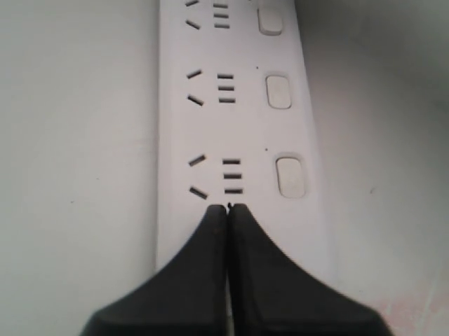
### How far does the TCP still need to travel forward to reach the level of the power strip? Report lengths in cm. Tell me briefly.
Approx. 4.0 centimetres.

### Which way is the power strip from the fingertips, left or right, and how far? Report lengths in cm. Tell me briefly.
Approximately 0.4 centimetres right.

